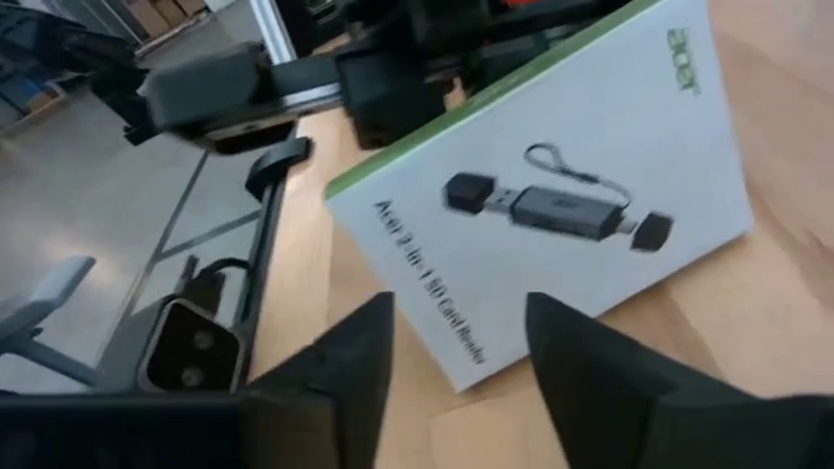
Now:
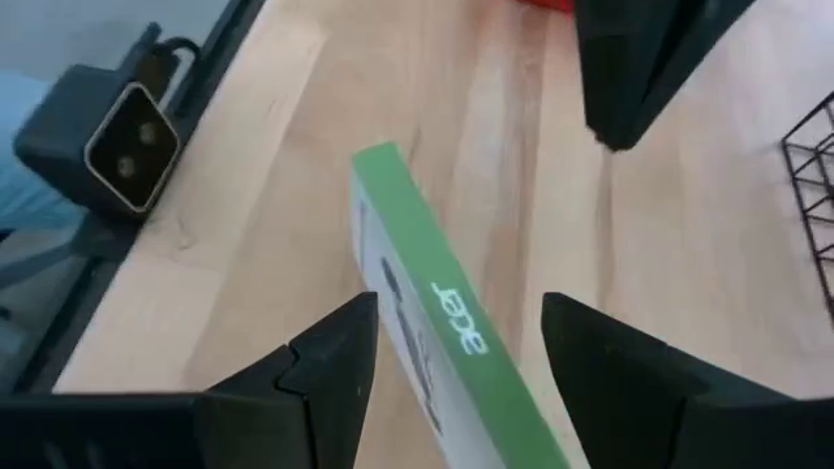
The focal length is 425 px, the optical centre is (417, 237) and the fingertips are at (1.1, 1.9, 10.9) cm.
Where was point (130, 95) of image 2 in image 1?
[171, 311]
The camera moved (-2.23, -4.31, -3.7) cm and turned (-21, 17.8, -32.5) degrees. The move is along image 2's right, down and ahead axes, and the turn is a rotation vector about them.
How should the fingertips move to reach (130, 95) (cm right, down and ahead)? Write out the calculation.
In image 1: (171, 311)
Lens distortion: small
Without the rotation = (171, 311) rotated by (21, -17.8, 32.5) degrees = (-28, -91)
Parallax in y = -91 - 95 = -186 px
Pixels from centre = -91 - 237 = -328 px
Depth = (focal length × move down - pixels from centre × move ahead) / parallax = (425 × (-4.31) - (-328) × (-3.7)) / (-186) = (-1831.75 - 1213.6) / (-186) = -3045.35 / (-186) = 16.4 cm
Right of the camera = (x - centre x) × depth / focal length = (130 - 417) × 16.4 / 425 = -11.1 cm
Down from the camera = (y - centre y) × depth / focal length = (95 - 237) × 16.4 / 425 = -5.5 cm
Offset = (right, down, depth) - fingertips = (-11.1, -5.5, 16.4) - (1.1, 1.9, 10.9) = (-12.2, -7.4, 5.5) cm
Between the fingers? no
